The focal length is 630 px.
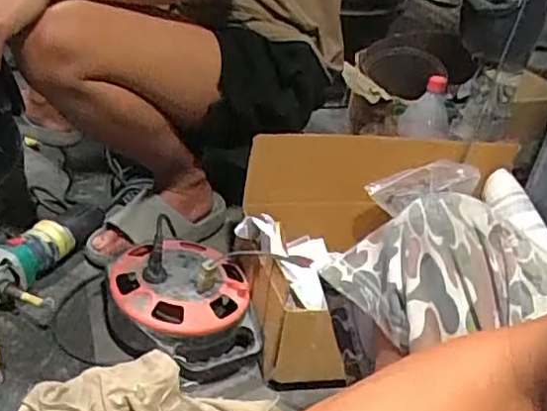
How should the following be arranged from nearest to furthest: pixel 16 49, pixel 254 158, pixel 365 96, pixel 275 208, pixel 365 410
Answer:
pixel 365 410, pixel 16 49, pixel 254 158, pixel 275 208, pixel 365 96

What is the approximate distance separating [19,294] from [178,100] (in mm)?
365

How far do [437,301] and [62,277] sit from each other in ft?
2.325

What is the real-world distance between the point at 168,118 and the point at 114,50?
5.71 inches

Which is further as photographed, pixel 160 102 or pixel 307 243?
pixel 307 243

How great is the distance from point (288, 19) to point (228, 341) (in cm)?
49.1

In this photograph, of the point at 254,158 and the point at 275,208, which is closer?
the point at 254,158

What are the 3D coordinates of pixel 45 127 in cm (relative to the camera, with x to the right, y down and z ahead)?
(-49.6, -17.0, 132.8)

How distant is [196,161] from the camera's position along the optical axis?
1.035 meters

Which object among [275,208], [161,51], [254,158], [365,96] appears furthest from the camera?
[365,96]

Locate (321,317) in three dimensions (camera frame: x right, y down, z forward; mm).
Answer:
(62, 145, 831)

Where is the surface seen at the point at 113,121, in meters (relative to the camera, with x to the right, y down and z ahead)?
(-0.217, -0.114, 0.837)

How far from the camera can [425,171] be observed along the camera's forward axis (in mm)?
1001

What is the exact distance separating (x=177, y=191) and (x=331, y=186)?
259mm

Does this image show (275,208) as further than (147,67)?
Yes

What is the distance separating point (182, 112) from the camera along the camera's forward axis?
917 millimetres

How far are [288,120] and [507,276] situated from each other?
704 mm

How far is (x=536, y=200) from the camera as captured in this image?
3.329ft

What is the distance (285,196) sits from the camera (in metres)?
1.057

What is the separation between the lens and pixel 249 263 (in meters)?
0.970

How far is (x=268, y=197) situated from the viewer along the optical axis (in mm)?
1055

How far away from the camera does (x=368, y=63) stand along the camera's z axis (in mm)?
1438

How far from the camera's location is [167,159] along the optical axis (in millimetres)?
972
